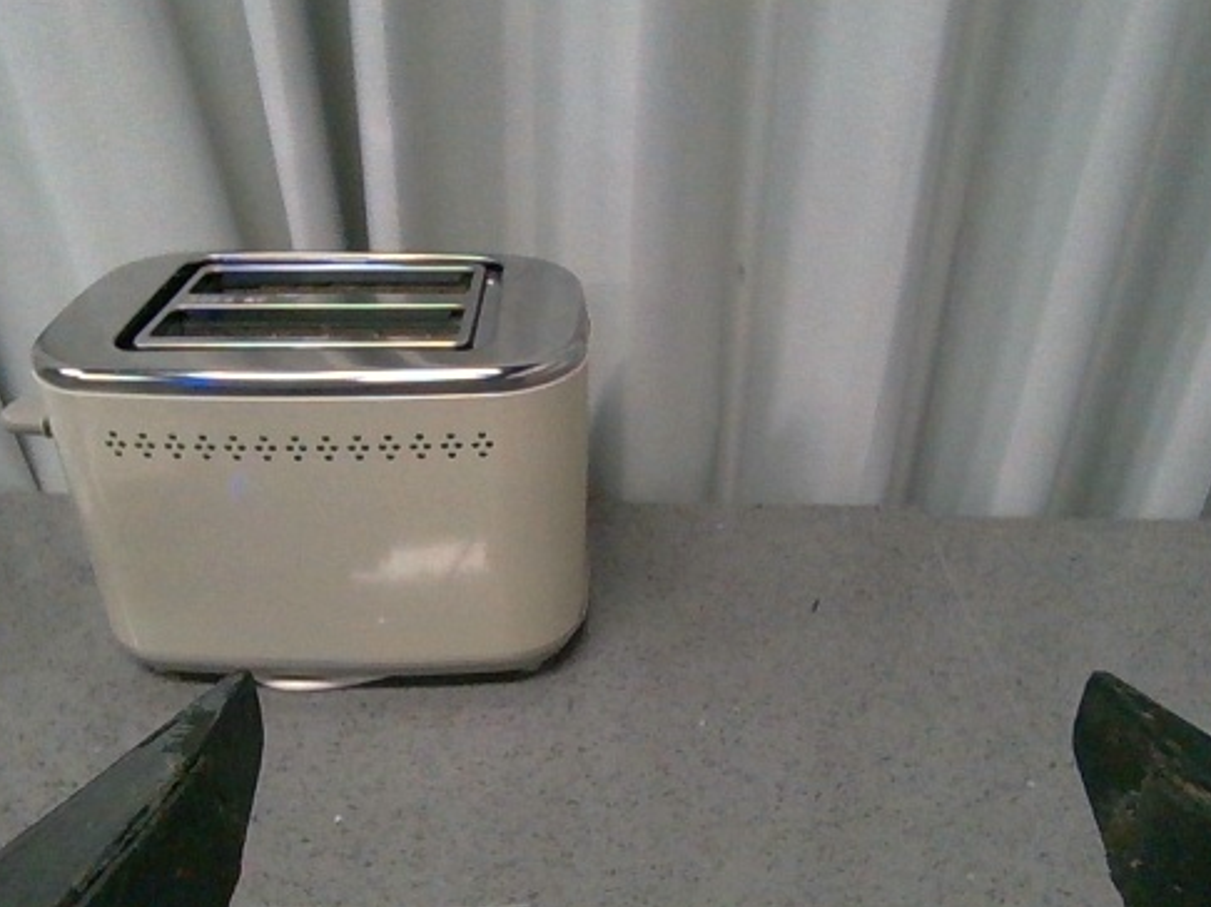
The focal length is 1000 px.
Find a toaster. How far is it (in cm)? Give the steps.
Pixel: (330, 464)
Endpoints: (66, 470), (586, 470)
Size in pixels = 586 - 66 = 520 px
Real size: about 23.5 cm
Depth = focal length * real size / size in pixels = 1000 * 23.5 / 520 = 45.2 cm
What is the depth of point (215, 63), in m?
0.557
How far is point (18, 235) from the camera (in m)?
0.614
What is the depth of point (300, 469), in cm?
42.9
